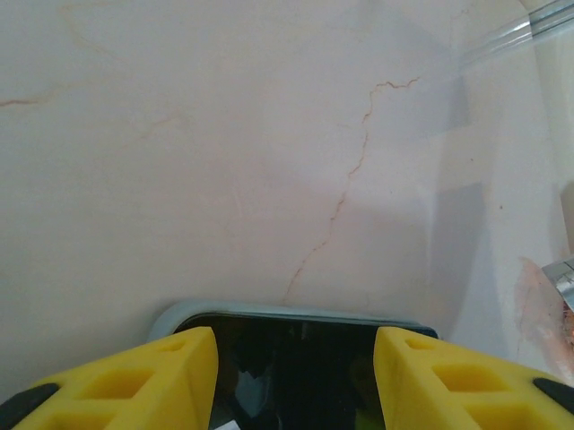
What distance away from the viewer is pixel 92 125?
0.097m

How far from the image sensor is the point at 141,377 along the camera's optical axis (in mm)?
71

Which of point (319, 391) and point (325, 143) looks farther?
point (325, 143)

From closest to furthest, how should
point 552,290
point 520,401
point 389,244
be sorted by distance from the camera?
point 520,401, point 389,244, point 552,290

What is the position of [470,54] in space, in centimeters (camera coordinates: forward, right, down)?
(32.9, 17.3, -15.1)

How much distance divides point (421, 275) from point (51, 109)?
19.5cm

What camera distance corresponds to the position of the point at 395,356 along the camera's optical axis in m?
0.077

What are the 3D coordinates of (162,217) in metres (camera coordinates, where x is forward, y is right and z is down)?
(0.109, -0.039, 0.001)

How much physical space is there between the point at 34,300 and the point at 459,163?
10.95 inches

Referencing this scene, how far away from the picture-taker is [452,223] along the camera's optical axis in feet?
0.818

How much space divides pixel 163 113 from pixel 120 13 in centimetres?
3.2

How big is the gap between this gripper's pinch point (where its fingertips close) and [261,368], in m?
0.031

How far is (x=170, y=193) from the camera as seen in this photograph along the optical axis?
0.112m

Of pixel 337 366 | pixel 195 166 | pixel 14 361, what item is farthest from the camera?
pixel 337 366

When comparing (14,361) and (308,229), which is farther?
(308,229)

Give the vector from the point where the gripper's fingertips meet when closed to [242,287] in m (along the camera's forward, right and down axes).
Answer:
(0.031, -0.017, -0.009)

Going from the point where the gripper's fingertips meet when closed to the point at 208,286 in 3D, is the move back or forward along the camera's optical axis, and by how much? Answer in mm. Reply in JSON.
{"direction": "forward", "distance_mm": 22}

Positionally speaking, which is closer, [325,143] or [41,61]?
[41,61]

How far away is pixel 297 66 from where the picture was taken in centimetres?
16.1

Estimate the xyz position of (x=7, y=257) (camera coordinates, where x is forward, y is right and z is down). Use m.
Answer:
(0.082, -0.066, 0.010)

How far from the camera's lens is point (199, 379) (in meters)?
0.082

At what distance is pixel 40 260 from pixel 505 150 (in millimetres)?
406

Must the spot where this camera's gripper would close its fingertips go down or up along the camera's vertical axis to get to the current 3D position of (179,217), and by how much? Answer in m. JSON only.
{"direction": "up", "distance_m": 0.034}

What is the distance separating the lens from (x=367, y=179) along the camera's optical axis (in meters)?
0.185

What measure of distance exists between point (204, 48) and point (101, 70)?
0.040 m

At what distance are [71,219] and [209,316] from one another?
1.85 inches

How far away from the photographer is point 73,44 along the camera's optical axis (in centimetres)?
9.7
